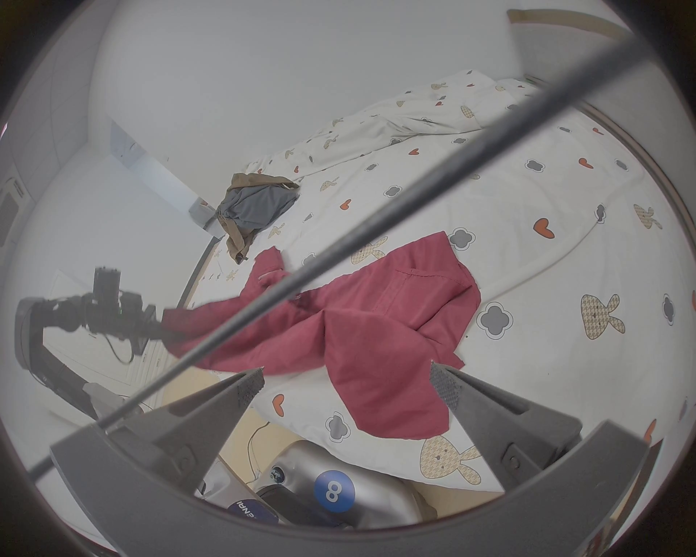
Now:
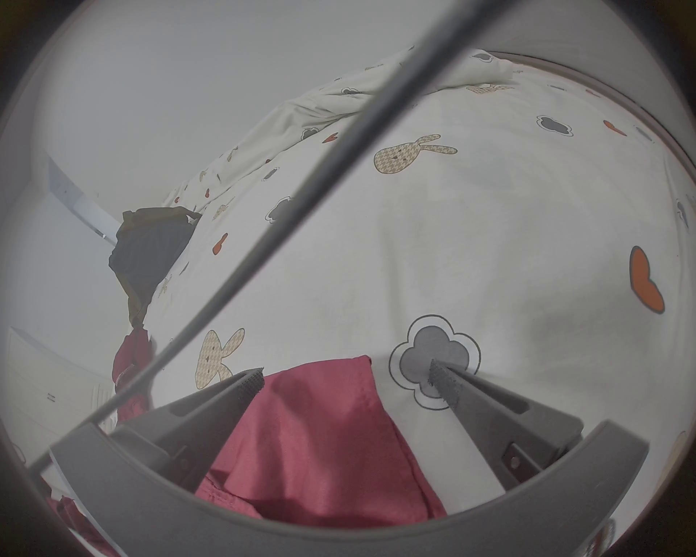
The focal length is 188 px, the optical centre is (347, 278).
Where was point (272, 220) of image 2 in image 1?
[389, 196]
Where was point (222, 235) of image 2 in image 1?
[345, 200]
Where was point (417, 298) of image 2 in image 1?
[457, 224]
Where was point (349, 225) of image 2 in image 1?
[434, 203]
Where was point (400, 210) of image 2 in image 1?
[453, 200]
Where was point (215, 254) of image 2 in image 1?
[344, 209]
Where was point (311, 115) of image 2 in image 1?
[398, 130]
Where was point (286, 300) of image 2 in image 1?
[410, 225]
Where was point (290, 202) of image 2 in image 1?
[399, 188]
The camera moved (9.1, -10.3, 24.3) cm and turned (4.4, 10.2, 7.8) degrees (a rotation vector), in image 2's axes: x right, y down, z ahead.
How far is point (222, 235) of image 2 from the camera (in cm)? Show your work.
Same point in image 1: (345, 200)
Lens distortion: too large to triangulate
Depth ≈ 29.0 cm
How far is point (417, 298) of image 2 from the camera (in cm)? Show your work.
Same point in image 1: (457, 224)
Lens distortion: too large to triangulate
Depth ≈ 9.3 cm
